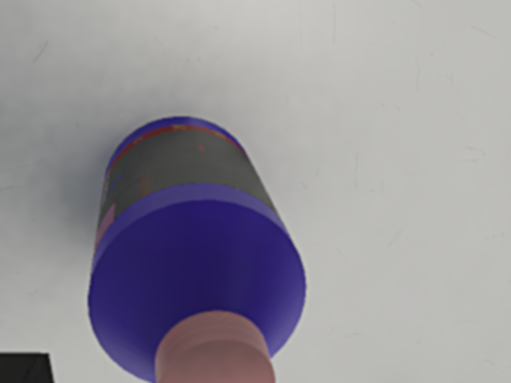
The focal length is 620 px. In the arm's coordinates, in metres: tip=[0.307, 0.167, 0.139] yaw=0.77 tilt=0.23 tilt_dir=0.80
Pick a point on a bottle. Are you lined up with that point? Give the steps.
Bottle: at (193, 274)
Going straight down, the gripper lands at: (245, 240)
Offset right in the picture: about -0.015 m
Offset up in the picture: about -0.004 m
Picture right, in the arm's axes = (cos(yaw), sin(yaw)) = (cos(0.77), sin(0.77)) = (0.718, 0.696)
Picture up, in the arm's axes = (-sin(yaw), cos(yaw)) = (-0.696, 0.718)
Move = offset right * picture right + offset up * picture up = -0.015 * (0.718, 0.696) + (-0.004) * (-0.696, 0.718) = (-0.008, -0.013) m
Goal = tip + move = (0.307, 0.167) + (-0.008, -0.013) = (0.299, 0.154) m
Distance to move = sqrt((-0.008)^2 + (-0.013)^2) = 0.015 m
Lined up (within 0.02 m)? 0.015 < 0.02, so yes
